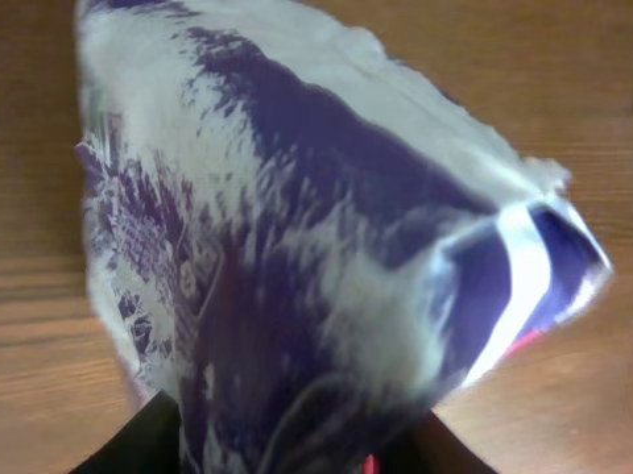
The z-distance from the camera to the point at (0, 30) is 0.13 metres.
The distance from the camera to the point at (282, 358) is 0.07 metres.
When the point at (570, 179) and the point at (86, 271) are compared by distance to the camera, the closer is the point at (86, 271).
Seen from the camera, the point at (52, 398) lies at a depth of 0.17 metres.
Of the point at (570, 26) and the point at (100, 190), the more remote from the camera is the point at (570, 26).
